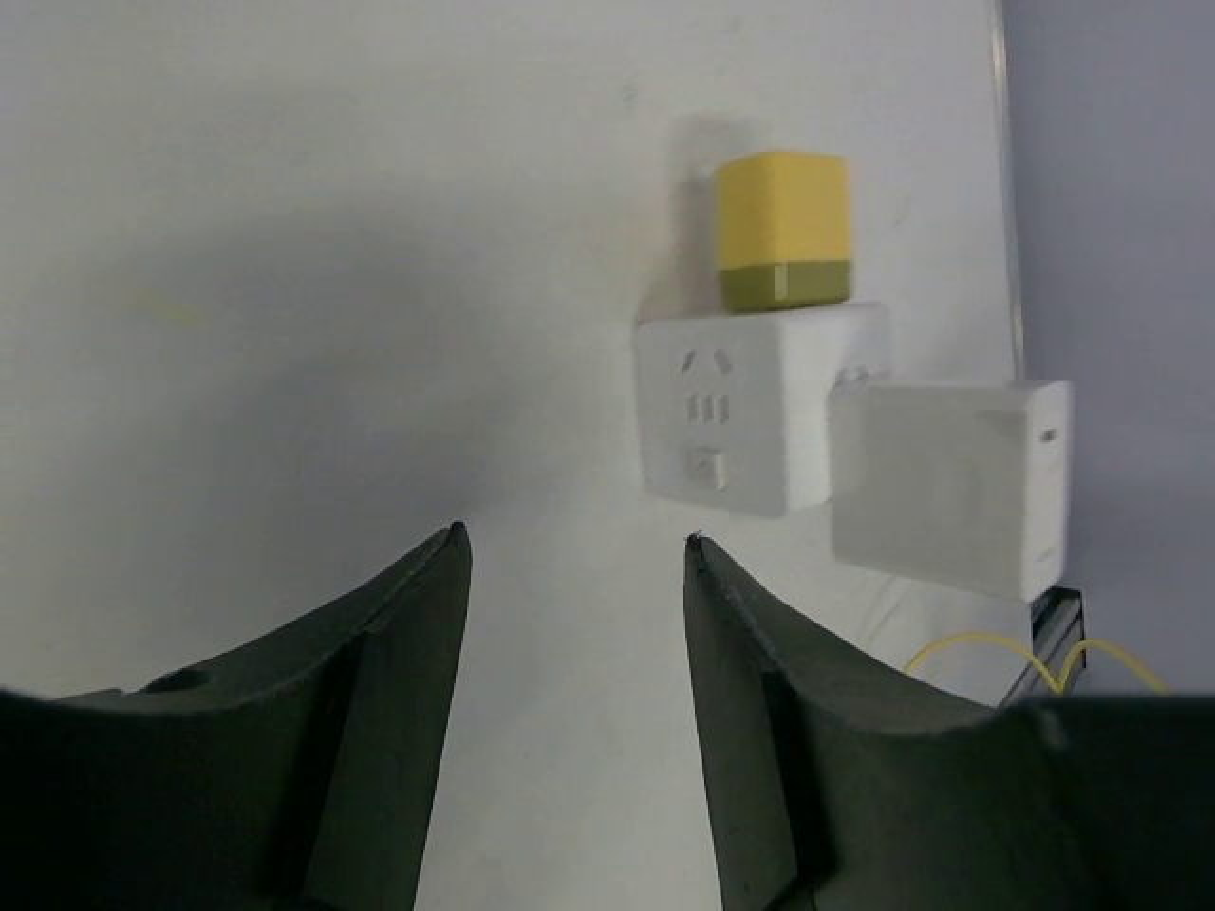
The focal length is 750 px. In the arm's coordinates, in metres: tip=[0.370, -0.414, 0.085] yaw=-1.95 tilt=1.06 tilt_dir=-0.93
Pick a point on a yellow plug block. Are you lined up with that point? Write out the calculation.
Yellow plug block: pixel (783, 200)
Spot straight below the gripper: (412, 517)
Gap right in the image ≈ 0.089 m
Gap up in the image ≈ 0.091 m
Image right, in the arm's axes = (cos(yaw), sin(yaw)) = (cos(-1.95), sin(-1.95)) = (-0.370, -0.929)
Image up, in the arm's axes = (-sin(yaw), cos(yaw)) = (0.929, -0.370)
Move = gap right · image right + gap up · image up = 0.089 · (-0.370, -0.929) + 0.091 · (0.929, -0.370) = (0.052, -0.116) m
New position = tip + move = (0.370, -0.414) + (0.052, -0.116) = (0.422, -0.530) m
Length of the move = √(0.052² + (-0.116)²) = 0.127 m
Lined up (within 0.02 m)? 0.127 ≥ 0.02, so no
